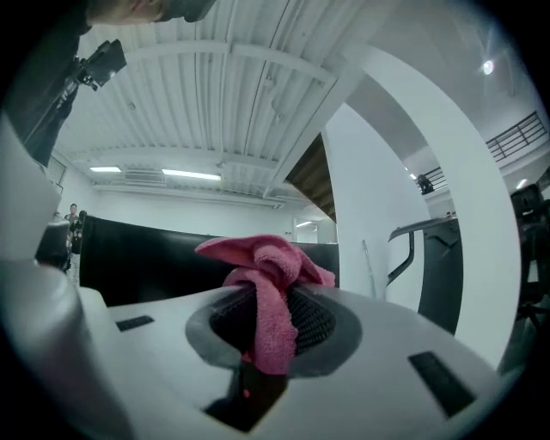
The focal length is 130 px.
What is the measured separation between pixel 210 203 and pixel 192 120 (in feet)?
7.63

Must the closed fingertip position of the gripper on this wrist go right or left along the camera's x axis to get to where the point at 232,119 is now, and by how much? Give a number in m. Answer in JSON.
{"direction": "left", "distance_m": 0.558}

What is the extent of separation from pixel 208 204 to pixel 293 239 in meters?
2.74

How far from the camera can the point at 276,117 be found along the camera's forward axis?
4.974ft

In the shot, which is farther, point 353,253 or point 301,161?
point 301,161

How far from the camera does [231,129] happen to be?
170.0 cm

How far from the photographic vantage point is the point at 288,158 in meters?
1.98

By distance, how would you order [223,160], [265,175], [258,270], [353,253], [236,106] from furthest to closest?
[265,175] > [223,160] > [236,106] > [353,253] > [258,270]

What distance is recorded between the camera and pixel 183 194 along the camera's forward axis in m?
3.06

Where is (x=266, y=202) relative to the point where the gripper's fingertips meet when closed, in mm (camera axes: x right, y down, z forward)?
(-152, -477, 3416)

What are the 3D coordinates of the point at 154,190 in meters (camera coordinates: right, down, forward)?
(-3.218, -0.748, 2.763)

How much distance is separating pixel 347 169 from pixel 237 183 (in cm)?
261.8

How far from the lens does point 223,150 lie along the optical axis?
6.957 ft

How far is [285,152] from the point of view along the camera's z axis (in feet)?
6.36

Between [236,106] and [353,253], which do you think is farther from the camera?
[236,106]

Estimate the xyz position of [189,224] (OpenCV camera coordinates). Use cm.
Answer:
(-225.7, 18.8, 317.4)

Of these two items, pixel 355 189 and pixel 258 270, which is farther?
pixel 355 189

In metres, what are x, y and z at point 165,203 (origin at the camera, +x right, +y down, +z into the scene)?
(-3.048, -0.415, 3.065)

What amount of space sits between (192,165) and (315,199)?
275.8 cm

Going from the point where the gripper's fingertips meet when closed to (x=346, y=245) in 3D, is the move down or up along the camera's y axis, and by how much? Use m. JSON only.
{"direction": "down", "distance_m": 0.184}

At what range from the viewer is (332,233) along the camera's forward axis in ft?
11.57

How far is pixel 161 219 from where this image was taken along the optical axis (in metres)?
2.95

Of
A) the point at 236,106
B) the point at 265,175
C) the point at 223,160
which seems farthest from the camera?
the point at 265,175

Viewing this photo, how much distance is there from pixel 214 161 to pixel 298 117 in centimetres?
162.0

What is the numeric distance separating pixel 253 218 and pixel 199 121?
273.3 centimetres

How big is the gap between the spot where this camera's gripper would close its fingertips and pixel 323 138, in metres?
1.75

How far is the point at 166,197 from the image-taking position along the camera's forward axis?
3088 mm
